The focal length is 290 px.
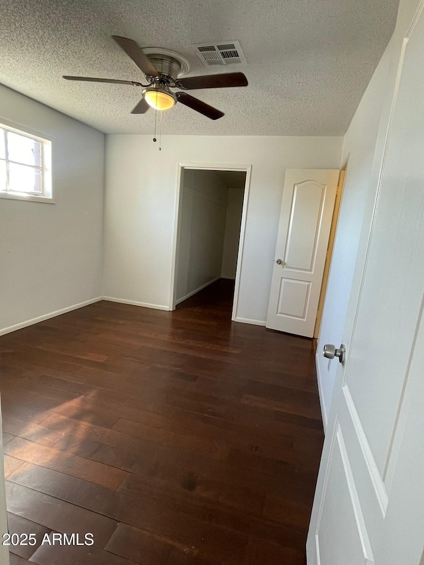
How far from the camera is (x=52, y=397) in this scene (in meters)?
2.22

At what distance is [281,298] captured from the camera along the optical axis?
3.89m

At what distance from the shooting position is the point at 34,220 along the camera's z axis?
335 centimetres

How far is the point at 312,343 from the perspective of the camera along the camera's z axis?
12.0 feet

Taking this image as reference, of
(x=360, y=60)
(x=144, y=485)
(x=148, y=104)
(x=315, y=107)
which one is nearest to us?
(x=144, y=485)

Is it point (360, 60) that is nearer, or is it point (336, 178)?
point (360, 60)

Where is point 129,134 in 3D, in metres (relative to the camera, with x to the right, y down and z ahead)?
(-1.21, -2.17, 4.23)

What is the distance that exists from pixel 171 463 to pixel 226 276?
19.7 ft

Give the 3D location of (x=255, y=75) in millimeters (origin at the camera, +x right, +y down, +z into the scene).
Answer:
(338, -1612, 2246)

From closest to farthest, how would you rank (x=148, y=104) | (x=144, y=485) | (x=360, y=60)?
(x=144, y=485)
(x=360, y=60)
(x=148, y=104)

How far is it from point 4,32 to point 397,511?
3.03 meters

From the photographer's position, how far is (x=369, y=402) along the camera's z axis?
731 mm

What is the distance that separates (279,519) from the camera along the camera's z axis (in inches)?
56.2

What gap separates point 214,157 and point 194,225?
4.51 ft

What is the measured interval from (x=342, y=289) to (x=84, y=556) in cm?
210

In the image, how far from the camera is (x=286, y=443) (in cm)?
192

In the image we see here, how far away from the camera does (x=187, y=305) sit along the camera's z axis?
15.9ft

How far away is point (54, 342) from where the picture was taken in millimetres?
3117

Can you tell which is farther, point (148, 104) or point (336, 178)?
point (336, 178)

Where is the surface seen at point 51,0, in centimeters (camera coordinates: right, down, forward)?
(-90, -159, 162)

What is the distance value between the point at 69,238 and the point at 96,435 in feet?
9.36

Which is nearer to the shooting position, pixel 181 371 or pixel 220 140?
pixel 181 371

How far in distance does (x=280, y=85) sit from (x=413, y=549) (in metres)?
2.82
